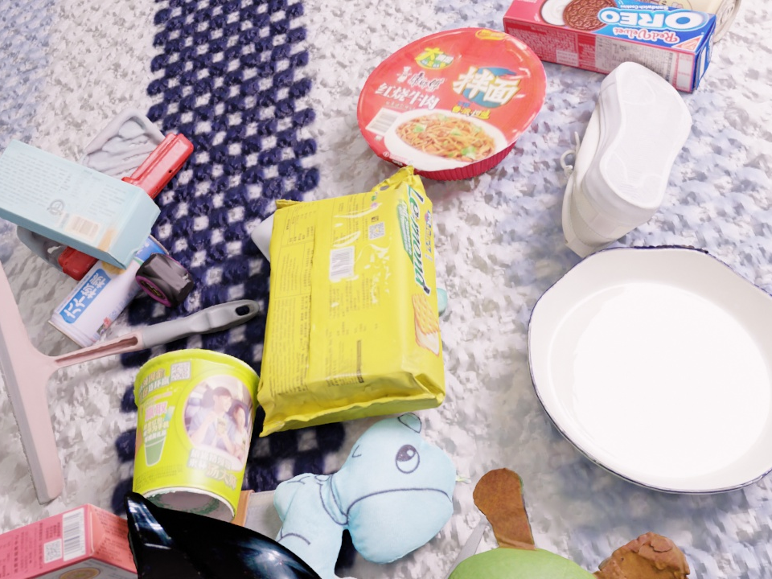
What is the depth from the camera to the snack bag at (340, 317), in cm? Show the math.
Edges: (398, 170), (398, 414)
Real span across the line of sight ≈ 21.6 cm
Span in pixels = 414 − 170 = 244 px
Focal length ≈ 740 px
Distance from the camera = focal length × real span / span in pixels = 740 × 21.6 / 244 = 65.5 cm
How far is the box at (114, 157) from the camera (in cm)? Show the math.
Edges: (157, 127), (42, 259)
Real span across the line of sight ≈ 19.7 cm
Span in pixels = √((157 − 42)² + (259 − 127)²) = 175 px
Distance from the camera = focal length × real span / span in pixels = 740 × 19.7 / 175 = 83.3 cm
